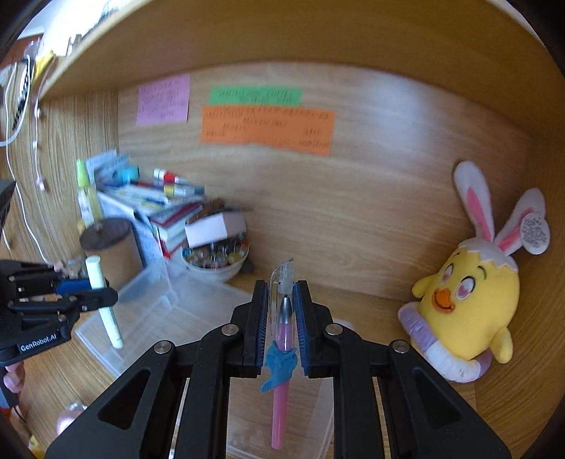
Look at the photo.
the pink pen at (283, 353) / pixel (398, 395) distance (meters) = 0.066
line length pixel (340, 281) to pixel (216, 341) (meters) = 0.316
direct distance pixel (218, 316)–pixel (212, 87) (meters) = 0.344
